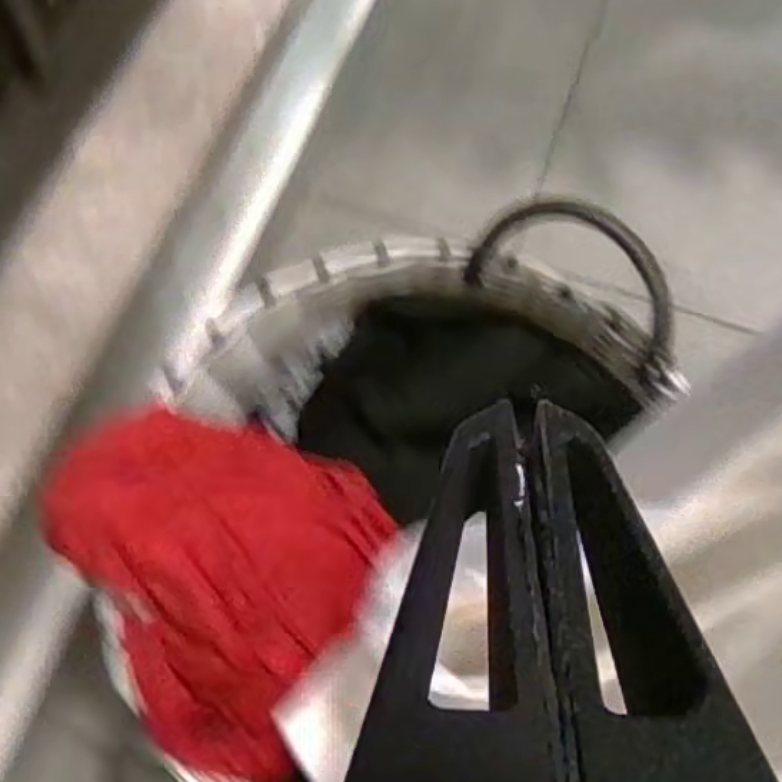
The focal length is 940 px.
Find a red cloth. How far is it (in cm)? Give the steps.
Pixel: (213, 523)
Opposite edges: (141, 696), (255, 427)
Size in pixels = √((255 - 141)² + (696 - 427)²) = 292 px
True size ≈ 16.3 cm
Distance from the camera = focal length · true size / size in pixels = 940 · 16.3 / 292 = 52.5 cm
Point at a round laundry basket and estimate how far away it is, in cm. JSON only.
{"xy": [219, 373], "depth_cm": 61.4}
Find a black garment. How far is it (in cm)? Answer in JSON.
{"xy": [442, 356], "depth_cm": 58.8}
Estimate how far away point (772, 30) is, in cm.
111.0
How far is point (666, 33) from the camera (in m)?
1.10
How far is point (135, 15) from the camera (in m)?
0.70
